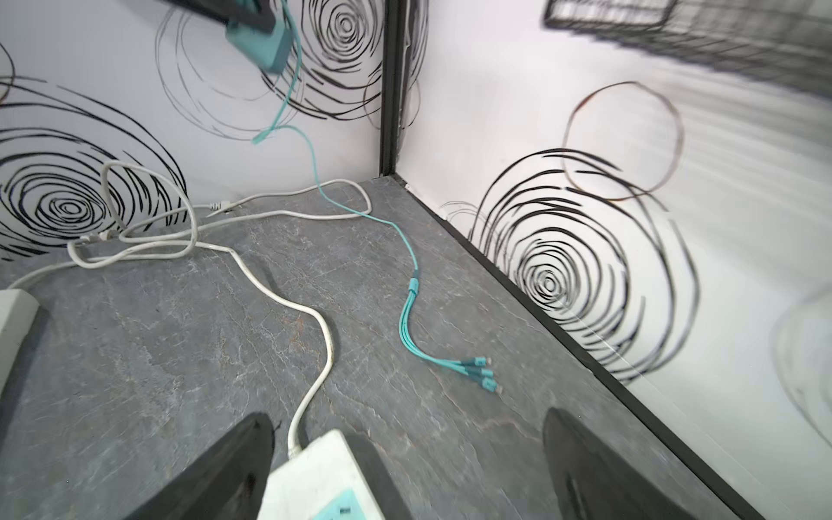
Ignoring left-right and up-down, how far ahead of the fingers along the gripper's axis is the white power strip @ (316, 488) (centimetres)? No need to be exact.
7 centimetres.
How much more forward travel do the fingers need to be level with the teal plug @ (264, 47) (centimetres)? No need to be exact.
25 centimetres.
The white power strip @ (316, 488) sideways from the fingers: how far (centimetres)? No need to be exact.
Left: 7 centimetres.
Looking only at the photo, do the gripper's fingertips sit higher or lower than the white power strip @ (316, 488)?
Higher.
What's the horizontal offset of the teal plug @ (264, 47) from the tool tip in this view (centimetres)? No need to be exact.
Left: 13 centimetres.
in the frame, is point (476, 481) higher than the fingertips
No.
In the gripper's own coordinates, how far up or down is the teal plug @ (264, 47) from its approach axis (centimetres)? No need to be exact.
Up: 13 centimetres.
